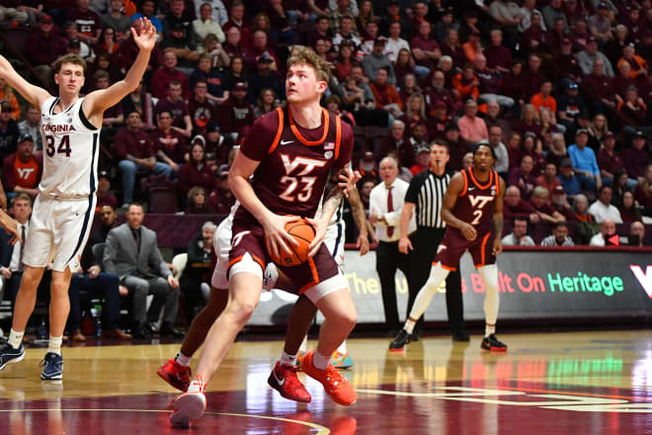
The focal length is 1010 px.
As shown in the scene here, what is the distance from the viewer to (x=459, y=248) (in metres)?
11.2

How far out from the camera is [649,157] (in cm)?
2111

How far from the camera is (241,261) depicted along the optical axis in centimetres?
546

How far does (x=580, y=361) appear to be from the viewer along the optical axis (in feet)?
31.5

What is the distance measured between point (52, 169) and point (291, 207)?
7.92 ft

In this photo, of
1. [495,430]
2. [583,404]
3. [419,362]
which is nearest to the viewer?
[495,430]

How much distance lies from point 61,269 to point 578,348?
6195 millimetres

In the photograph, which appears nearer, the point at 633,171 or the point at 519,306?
the point at 519,306

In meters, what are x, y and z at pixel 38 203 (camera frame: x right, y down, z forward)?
(-2.15, -0.11, 7.50)

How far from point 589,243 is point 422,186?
539 centimetres

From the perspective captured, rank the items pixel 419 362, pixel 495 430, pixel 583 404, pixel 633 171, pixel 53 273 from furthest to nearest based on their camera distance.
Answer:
pixel 633 171, pixel 419 362, pixel 53 273, pixel 583 404, pixel 495 430

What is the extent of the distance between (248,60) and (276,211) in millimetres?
12381

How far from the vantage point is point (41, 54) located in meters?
15.2

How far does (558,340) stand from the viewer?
12.4 meters

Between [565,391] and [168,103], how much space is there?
9838 mm

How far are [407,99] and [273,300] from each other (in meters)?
7.02

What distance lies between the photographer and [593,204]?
17.8 m

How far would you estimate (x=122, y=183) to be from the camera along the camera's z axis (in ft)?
47.1

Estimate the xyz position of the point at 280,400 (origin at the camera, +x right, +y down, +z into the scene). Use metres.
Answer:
(-0.29, 1.15, 6.33)

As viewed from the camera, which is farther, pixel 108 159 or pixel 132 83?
pixel 108 159

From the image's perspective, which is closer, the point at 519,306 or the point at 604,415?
the point at 604,415

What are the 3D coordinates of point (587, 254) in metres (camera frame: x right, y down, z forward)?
(3.96, 0.56, 15.24)

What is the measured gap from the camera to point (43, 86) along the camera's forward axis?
48.6 ft
